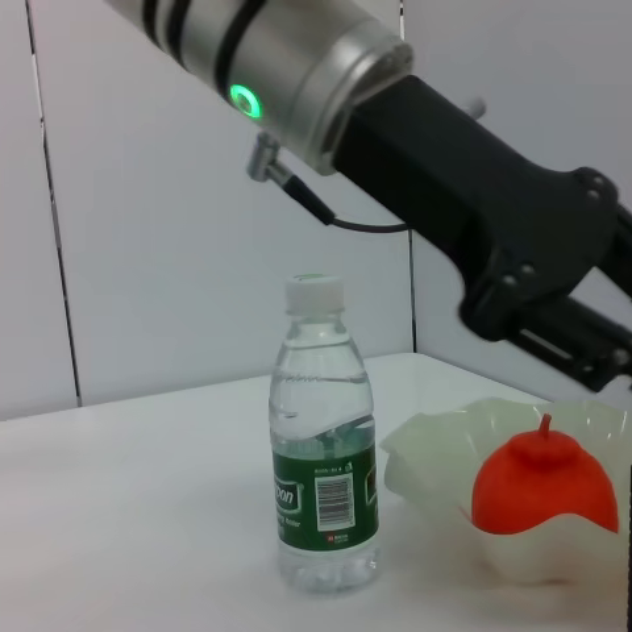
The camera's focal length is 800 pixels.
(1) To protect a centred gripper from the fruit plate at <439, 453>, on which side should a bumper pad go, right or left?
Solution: right
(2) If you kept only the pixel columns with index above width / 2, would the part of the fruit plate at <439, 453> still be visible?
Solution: yes
